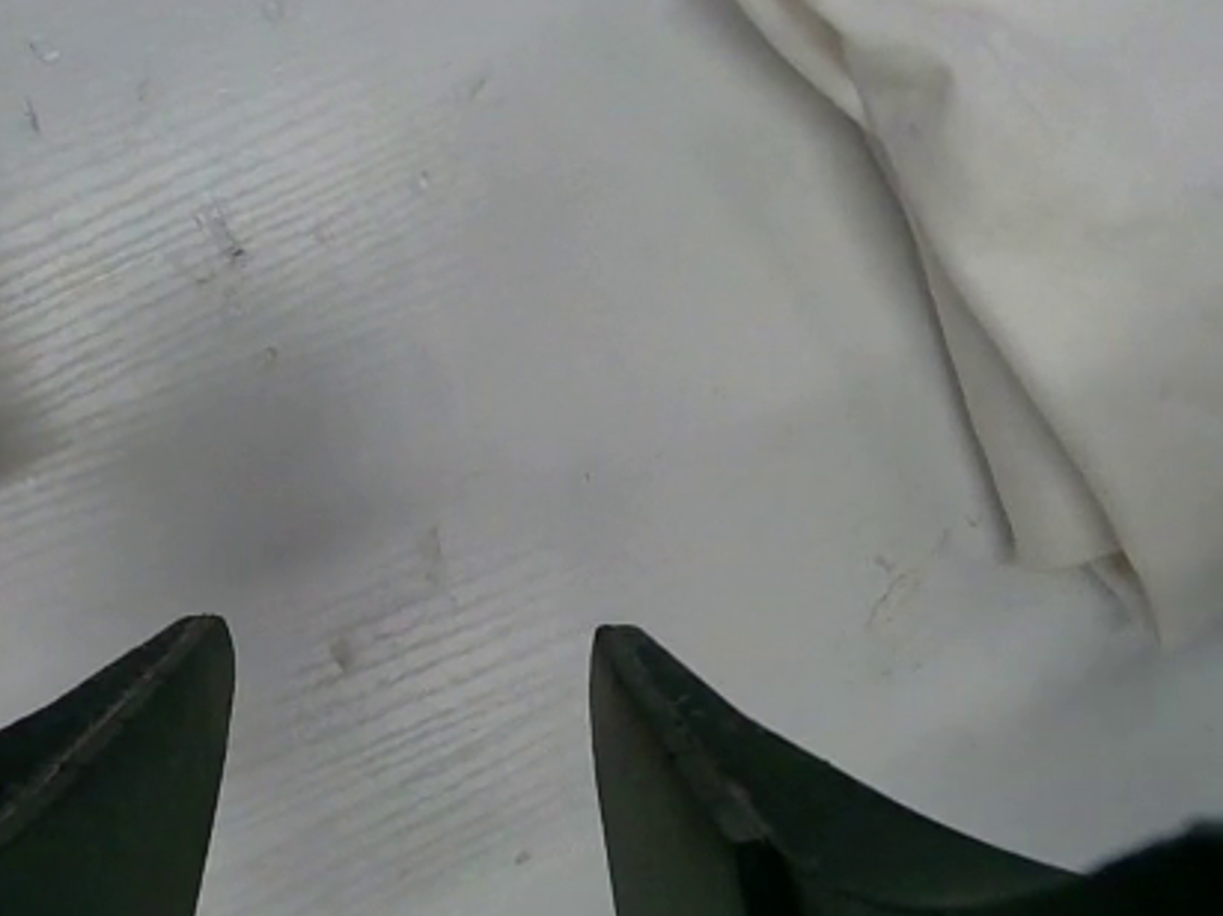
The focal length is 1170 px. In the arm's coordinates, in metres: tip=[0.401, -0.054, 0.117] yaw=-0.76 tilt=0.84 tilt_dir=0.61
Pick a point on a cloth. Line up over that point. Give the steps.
Cloth: pixel (1108, 10)
Where the gripper would land: (325, 561)
Offset right in the picture ≈ 0.156 m
Offset up in the picture ≈ 0.113 m
Picture right, in the arm's axes = (cos(yaw), sin(yaw)) = (cos(-0.76), sin(-0.76)) = (0.725, -0.689)
Picture up, in the arm's axes = (-sin(yaw), cos(yaw)) = (0.689, 0.725)
Move = offset right × picture right + offset up × picture up = 0.156 × (0.725, -0.689) + 0.113 × (0.689, 0.725) = (0.191, -0.026) m
Target = tip + move = (0.401, -0.054) + (0.191, -0.026) = (0.592, -0.080) m
Length of the move = √(0.191² + (-0.026)²) = 0.193 m
Lined up to begin with (within 0.02 m)? 0.193 ≥ 0.02, so no
